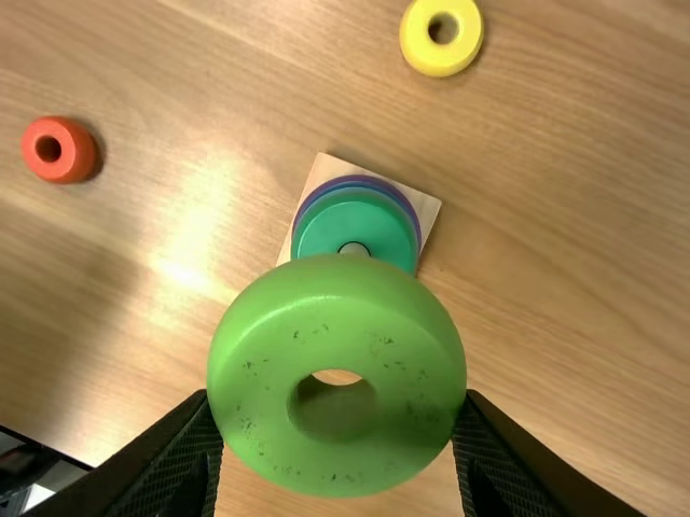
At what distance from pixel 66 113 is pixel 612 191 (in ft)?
1.21

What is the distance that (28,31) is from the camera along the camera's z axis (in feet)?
0.90

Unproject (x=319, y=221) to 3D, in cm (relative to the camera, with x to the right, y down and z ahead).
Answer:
(-0.8, -1.7, 18.7)

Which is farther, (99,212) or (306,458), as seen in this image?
(99,212)

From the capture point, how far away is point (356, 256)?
0.300 ft

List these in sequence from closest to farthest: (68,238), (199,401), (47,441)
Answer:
1. (199,401)
2. (68,238)
3. (47,441)

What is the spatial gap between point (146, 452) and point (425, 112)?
0.25 meters

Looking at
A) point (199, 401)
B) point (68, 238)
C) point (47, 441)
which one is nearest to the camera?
point (199, 401)

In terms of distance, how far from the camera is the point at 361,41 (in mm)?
263

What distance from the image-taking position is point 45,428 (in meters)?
0.33

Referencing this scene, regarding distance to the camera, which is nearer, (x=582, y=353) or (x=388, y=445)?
(x=388, y=445)

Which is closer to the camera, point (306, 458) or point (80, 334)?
point (306, 458)

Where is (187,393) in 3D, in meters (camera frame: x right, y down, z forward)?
(-0.114, 0.101, 0.315)

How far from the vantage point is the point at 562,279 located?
11.14 inches

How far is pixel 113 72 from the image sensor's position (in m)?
0.28

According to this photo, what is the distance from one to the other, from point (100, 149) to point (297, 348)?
27.5 centimetres

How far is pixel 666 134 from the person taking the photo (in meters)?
0.26

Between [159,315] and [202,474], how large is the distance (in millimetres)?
244

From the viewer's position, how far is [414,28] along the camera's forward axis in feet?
0.79

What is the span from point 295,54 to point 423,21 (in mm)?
81

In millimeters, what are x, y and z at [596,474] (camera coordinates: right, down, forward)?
(193, 160, 308)

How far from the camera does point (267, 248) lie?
0.29 meters

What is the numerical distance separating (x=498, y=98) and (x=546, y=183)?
2.49 inches
